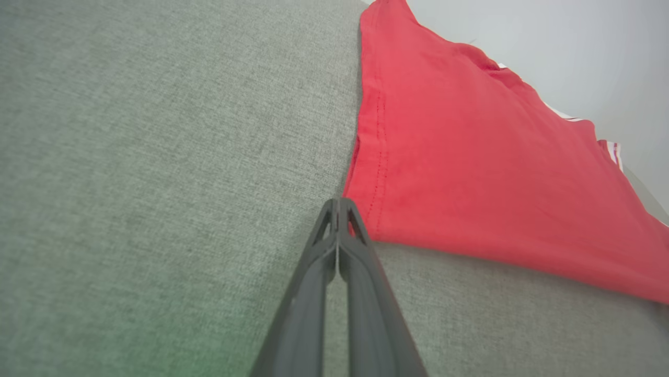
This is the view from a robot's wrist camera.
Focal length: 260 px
**Calculate the distance from the spot at (470,21) to the spot at (364,92). In inches, please. Leave out the unit.**
18.4

**How far away does the spot at (470,21) sit from the point where this was shot? In inches, please. Leave out the unit.**
18.5

**How far into the scene is the spot at (598,84), counting from the camera? In inches, please. Leave out the unit.**
20.7

**Depth to the spot at (61,160), please. In inches, please. Leave out the unit.**
3.6

**How much farther from the camera is the spot at (323,60) than the spot at (76,44)? In inches, please. Leave out the unit.**
2.5

**Which is at a greater distance from the camera, the spot at (364,92) or the spot at (203,222)?**
spot at (364,92)

**Any idea how far the spot at (76,44) is from the spot at (323,60)? In inches, please. Leave out the unit.**
5.3

**How long would a straight line from the spot at (598,84) to the spot at (61,160) be? In inches, please. Leave out the unit.**
33.2

